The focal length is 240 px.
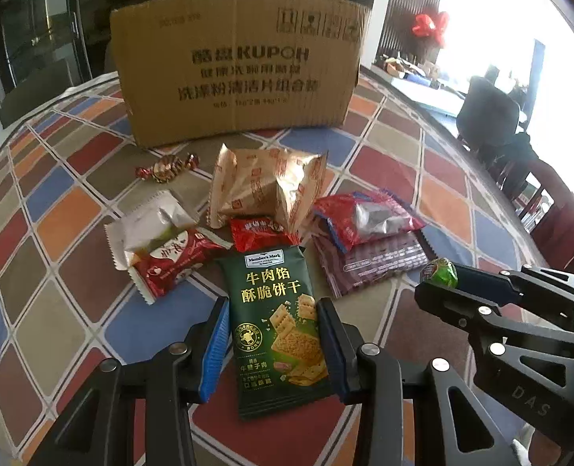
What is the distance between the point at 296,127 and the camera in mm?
252

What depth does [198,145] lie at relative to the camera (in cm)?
22.3

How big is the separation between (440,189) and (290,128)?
18.1cm

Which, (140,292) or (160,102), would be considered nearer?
(140,292)

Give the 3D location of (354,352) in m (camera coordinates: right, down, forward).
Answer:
(0.025, 0.043, 0.079)

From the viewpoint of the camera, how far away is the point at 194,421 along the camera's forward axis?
92mm

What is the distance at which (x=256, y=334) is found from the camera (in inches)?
4.23

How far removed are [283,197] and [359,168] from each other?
0.390ft

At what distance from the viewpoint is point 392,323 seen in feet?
0.456

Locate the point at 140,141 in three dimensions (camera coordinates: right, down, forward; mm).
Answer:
(-143, -92, 196)

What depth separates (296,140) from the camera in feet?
0.793

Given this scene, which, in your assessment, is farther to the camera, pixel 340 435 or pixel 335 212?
pixel 335 212

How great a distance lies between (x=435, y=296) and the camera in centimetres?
11.4

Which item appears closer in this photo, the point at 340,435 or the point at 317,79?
the point at 340,435

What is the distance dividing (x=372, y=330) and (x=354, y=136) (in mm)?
217

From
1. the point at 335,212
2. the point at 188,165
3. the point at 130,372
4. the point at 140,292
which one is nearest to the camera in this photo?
the point at 130,372

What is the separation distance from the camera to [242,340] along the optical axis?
0.106 m

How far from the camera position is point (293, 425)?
97mm

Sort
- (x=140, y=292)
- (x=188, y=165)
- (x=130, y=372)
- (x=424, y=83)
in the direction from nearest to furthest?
(x=130, y=372) → (x=140, y=292) → (x=188, y=165) → (x=424, y=83)

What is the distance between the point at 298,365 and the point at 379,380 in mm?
50

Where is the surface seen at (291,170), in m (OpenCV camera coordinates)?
(0.003, -0.040, 0.151)

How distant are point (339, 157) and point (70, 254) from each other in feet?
0.854

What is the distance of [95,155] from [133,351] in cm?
23.2
